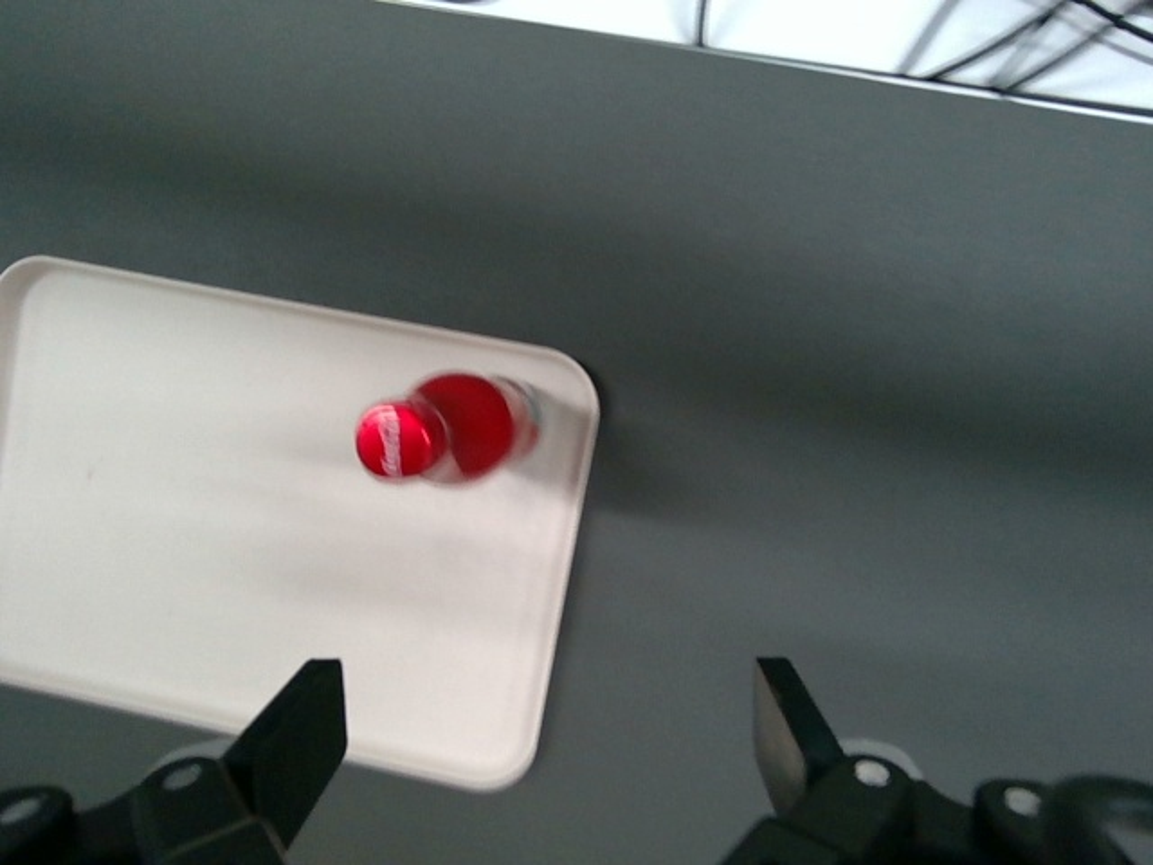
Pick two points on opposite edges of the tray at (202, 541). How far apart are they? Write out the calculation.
Real size ≈ 27.5 cm
Edges: (227, 732), (307, 305)
Apparent size = √((307 − 227)² + (732 − 305)²) = 434 px
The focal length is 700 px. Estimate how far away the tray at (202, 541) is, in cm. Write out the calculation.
Depth = focal length × real size / apparent size = 700 × 27.5 / 434 = 44.4 cm
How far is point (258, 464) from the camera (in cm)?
42.9
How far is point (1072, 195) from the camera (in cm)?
39.2
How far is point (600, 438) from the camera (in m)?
0.41
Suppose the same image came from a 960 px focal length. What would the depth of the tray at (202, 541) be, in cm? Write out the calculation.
Depth = focal length × real size / apparent size = 960 × 27.5 / 434 = 60.8 cm
